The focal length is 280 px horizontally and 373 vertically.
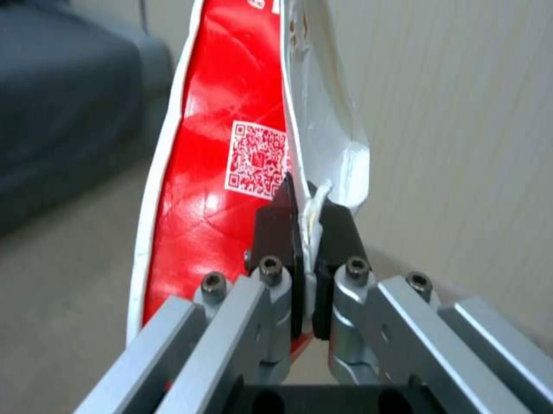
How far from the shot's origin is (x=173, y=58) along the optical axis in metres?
0.934

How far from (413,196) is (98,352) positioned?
722mm

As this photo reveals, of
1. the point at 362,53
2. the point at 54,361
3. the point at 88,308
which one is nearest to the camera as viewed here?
the point at 54,361

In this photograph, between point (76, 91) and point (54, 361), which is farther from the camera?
point (76, 91)

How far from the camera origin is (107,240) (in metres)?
0.699

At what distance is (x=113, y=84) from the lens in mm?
763

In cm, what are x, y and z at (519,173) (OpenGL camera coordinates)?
(49.7, 5.4, -58.0)

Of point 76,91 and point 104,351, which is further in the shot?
point 76,91

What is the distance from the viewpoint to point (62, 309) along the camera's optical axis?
0.561 meters

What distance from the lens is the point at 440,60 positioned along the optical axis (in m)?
0.583

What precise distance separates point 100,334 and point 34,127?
391mm

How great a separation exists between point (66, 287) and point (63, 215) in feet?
0.712

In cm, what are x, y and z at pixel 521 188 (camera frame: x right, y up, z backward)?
(50.7, 3.2, -58.6)

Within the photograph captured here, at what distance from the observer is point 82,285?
60.3cm

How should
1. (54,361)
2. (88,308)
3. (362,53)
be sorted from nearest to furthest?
(54,361) < (88,308) < (362,53)

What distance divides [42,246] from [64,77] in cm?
30.4

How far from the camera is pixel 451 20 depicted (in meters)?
0.554

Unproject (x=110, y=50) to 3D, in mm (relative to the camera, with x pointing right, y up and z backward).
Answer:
(-444, 316, -746)

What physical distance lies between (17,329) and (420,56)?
0.895 m

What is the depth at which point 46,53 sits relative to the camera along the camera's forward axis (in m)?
0.638

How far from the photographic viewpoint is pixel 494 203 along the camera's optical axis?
618 millimetres

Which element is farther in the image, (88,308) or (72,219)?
(72,219)

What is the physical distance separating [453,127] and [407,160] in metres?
0.107
